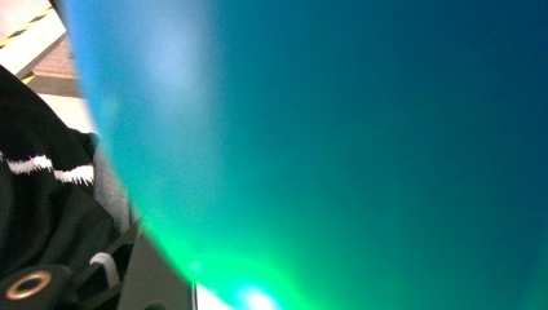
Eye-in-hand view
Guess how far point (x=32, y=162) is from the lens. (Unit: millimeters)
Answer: It's about 284 mm away.
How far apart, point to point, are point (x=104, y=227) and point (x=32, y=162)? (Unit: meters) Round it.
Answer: ~0.10 m
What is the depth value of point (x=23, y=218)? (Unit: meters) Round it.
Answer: Close to 0.25 m.
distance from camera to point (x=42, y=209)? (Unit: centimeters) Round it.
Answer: Around 26 cm.
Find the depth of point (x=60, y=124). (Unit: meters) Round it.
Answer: About 0.33 m from the camera.
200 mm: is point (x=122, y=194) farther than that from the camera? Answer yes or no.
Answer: Yes
